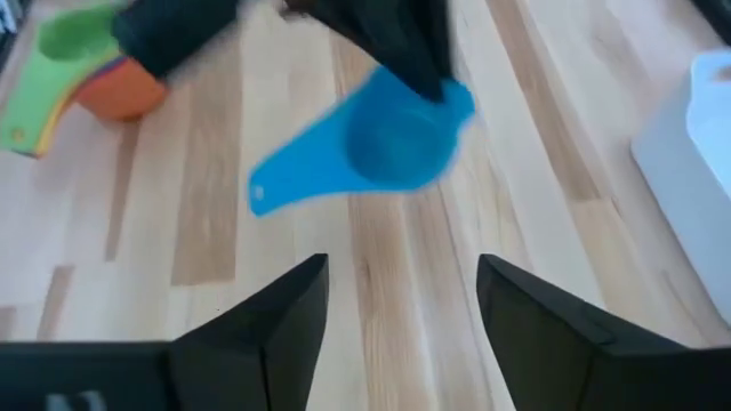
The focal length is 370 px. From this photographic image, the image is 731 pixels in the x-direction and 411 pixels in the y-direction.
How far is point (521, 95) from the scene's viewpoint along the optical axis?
35.1 centimetres

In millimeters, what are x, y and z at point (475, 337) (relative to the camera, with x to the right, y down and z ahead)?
(71, 87, 252)

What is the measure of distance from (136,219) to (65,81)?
0.366 feet

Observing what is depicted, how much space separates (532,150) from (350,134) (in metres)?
0.22

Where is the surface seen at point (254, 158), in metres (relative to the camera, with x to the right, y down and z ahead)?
(-0.101, -0.044, 0.317)

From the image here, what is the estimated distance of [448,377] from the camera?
24.1 centimetres

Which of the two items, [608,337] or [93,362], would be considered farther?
[608,337]

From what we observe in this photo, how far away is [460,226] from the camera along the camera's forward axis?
0.29 m

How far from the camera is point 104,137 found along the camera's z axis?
1.068 ft

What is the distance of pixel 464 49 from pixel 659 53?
202 millimetres

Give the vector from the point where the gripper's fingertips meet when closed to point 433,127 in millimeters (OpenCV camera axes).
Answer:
(17, -55, 55)

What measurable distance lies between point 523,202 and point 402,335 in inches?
5.69

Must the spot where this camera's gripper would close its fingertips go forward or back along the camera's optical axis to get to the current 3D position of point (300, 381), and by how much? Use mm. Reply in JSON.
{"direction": "back", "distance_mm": 30}

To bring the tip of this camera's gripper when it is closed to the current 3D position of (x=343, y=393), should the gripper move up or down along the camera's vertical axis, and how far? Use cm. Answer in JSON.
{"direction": "down", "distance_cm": 9.9}

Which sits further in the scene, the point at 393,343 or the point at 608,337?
the point at 393,343

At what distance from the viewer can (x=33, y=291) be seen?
0.26 m

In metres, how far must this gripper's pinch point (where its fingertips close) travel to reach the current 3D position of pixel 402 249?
0.17

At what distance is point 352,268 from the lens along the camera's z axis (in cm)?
27.3

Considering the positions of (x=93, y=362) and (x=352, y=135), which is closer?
(x=93, y=362)

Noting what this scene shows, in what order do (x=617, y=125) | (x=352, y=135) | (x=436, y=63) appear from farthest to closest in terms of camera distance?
(x=617, y=125), (x=352, y=135), (x=436, y=63)

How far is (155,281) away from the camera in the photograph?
26.7 centimetres

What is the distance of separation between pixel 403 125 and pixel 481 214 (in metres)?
0.15

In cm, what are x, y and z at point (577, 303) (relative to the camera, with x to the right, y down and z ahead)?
(4.1, 1.9, 7.4)

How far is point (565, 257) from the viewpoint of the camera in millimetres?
278

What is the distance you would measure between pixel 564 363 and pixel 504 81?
0.34 m

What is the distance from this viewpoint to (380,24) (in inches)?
5.35

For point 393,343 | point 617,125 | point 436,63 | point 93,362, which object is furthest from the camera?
point 617,125
